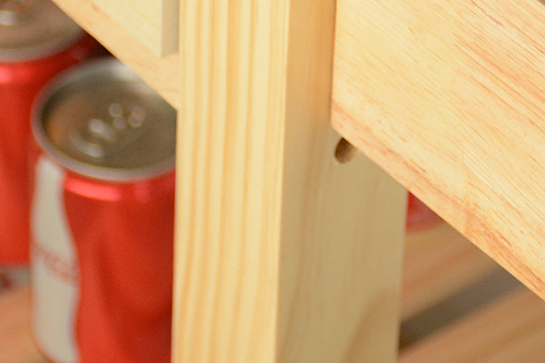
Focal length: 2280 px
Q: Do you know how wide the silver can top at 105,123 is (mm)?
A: Edge to edge, the silver can top at 105,123 spans 54mm.
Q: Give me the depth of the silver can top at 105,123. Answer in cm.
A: The distance between the lens and the silver can top at 105,123 is 83.6cm.
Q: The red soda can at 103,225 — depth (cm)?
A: From the lens, the red soda can at 103,225 is about 80.7cm away.
